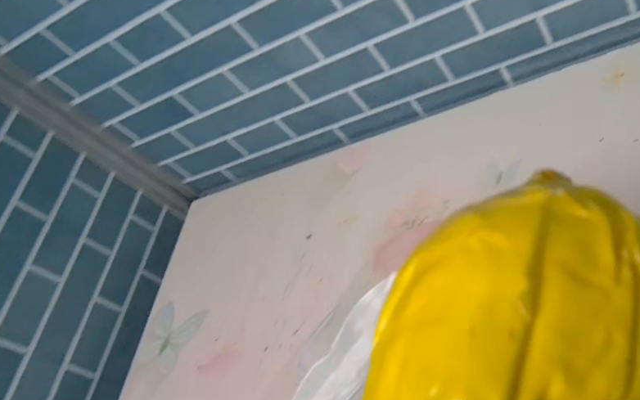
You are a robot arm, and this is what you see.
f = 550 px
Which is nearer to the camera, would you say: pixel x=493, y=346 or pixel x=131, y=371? pixel x=493, y=346
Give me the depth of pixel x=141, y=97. around 861 millimeters
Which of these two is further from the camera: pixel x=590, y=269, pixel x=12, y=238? pixel x=12, y=238
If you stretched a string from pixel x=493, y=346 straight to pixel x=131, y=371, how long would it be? around 814 millimeters
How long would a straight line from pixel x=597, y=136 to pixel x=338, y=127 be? around 379 millimeters
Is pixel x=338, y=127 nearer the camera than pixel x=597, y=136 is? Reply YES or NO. NO
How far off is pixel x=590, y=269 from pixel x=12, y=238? around 851 millimeters
